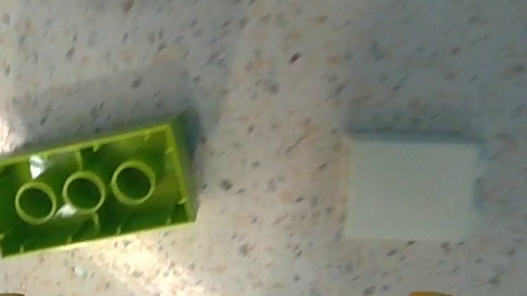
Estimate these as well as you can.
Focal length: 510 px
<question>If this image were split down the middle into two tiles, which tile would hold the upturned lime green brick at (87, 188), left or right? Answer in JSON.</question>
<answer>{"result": "left"}</answer>
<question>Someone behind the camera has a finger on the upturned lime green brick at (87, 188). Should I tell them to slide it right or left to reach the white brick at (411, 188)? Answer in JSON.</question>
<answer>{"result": "right"}</answer>
